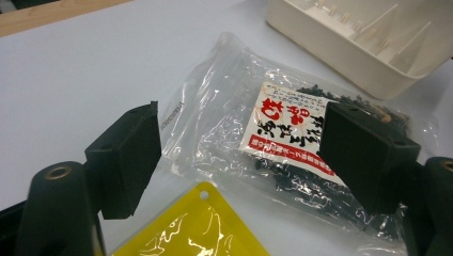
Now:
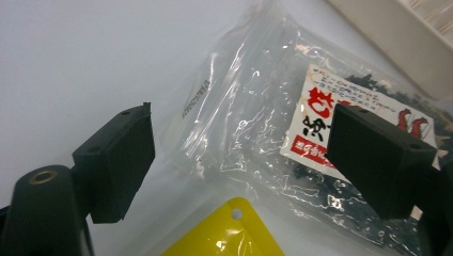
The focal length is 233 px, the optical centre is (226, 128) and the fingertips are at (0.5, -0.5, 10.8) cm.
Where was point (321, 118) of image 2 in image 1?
[271, 121]
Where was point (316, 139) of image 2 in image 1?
[268, 136]
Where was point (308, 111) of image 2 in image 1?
[261, 116]
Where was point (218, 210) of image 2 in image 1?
[188, 192]
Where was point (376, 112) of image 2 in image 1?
[320, 112]
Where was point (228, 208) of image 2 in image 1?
[196, 191]
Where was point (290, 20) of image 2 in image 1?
[247, 51]
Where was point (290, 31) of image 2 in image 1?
[247, 59]
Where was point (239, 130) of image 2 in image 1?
[206, 134]
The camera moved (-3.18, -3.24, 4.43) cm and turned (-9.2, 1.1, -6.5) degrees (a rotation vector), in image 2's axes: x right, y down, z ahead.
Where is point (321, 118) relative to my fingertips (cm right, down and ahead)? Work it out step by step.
In image 1: (271, 121)
Lens distortion: small
Corrected for the turn = (271, 121) rotated by (9.2, -1.1, 6.5) degrees = (270, 88)
Shift in x = 270 - 321 = -51 px
Pixels from centre = 270 - 226 = 44 px
Depth = (focal length · move right - pixels from centre · move ahead) / shift = (233 · (-3.18) - 44 · 4.43) / (-51) = (-740.94 - 194.92) / (-51) = -935.86 / (-51) = 18.4 cm
Right of the camera = (x - centre x) · depth / focal length = (321 - 226) · 18.4 / 233 = 7.5 cm
Down from the camera = (y - centre y) · depth / focal length = (118 - 128) · 18.4 / 233 = -0.8 cm
Offset = (right, down, depth) - fingertips = (7.5, -0.8, 18.4) - (0.5, -0.5, 10.8) = (7.0, -0.3, 7.6) cm
Between the fingers? no
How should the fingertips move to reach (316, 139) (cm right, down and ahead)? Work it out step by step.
In image 1: (268, 136)
Lens distortion: small
Corrected for the turn = (268, 136) rotated by (9.2, -1.1, 6.5) degrees = (265, 103)
Shift in x = 265 - 316 = -51 px
Pixels from centre = 265 - 226 = 39 px
Depth = (focal length · move right - pixels from centre · move ahead) / shift = (233 · (-3.18) - 39 · 4.43) / (-51) = (-740.94 - 172.77) / (-51) = -913.71 / (-51) = 17.9 cm
Right of the camera = (x - centre x) · depth / focal length = (316 - 226) · 17.9 / 233 = 6.9 cm
Down from the camera = (y - centre y) · depth / focal length = (139 - 128) · 17.9 / 233 = 0.8 cm
Offset = (right, down, depth) - fingertips = (6.9, 0.8, 17.9) - (0.5, -0.5, 10.8) = (6.4, 1.3, 7.1) cm
Between the fingers? no
